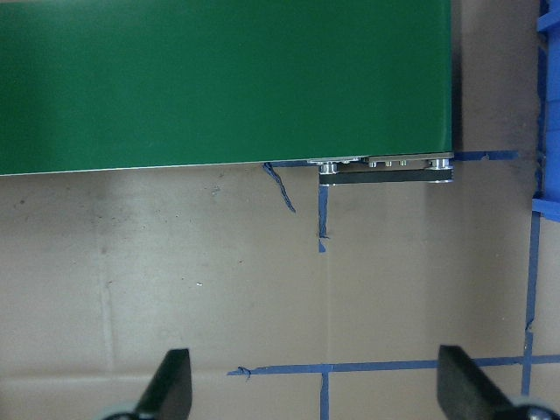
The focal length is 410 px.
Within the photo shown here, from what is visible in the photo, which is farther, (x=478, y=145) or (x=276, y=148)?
(x=478, y=145)

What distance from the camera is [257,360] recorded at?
472mm

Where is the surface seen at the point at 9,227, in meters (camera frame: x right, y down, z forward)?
(-0.302, 0.019, 0.449)

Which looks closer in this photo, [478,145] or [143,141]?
[143,141]

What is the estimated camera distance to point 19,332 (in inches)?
18.28

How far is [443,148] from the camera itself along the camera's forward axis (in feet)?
1.217

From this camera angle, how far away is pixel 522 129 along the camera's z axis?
17.34 inches

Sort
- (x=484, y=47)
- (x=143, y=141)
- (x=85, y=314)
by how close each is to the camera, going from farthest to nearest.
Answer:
(x=85, y=314) > (x=484, y=47) > (x=143, y=141)

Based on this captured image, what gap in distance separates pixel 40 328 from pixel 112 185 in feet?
0.613

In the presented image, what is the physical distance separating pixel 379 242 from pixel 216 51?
26.1 cm

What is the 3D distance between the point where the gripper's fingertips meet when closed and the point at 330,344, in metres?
0.328

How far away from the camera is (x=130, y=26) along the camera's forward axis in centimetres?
35.5

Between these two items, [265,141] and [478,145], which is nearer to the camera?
[265,141]

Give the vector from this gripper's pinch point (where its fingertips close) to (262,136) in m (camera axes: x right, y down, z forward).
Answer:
(-0.030, -0.125, 0.208)

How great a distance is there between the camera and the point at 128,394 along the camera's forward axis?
0.475 m

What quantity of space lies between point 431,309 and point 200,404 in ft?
0.954

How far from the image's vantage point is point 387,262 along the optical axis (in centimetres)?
45.8

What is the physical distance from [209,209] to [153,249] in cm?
7.8

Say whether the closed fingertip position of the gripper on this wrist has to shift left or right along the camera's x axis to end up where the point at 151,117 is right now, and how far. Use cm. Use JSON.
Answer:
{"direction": "left", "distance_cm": 12.8}

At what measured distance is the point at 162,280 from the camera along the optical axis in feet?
1.504

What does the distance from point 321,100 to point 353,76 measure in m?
0.035

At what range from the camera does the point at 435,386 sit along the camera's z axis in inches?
18.79

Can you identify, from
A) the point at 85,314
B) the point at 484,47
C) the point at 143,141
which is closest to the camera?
the point at 143,141

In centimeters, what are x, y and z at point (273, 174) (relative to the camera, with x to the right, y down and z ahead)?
(-0.9, -3.9, 44.4)

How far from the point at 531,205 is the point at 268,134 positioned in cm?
30.8

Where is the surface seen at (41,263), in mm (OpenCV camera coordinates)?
(-269, 60, 454)

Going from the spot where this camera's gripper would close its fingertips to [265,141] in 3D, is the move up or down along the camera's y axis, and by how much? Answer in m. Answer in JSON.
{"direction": "up", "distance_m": 0.120}
